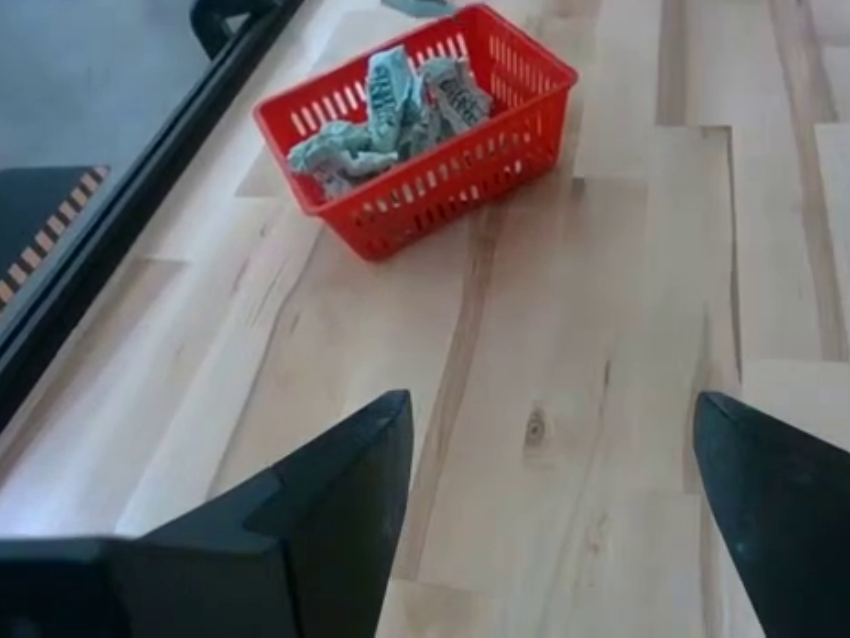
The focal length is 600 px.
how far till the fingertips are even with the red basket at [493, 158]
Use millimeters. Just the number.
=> 221
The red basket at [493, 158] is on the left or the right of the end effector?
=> left
